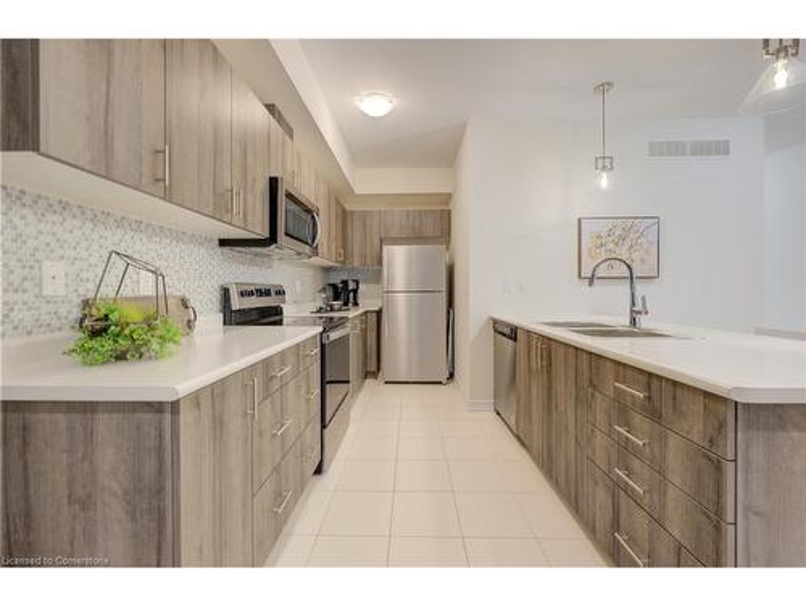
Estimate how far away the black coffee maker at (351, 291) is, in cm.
502.0
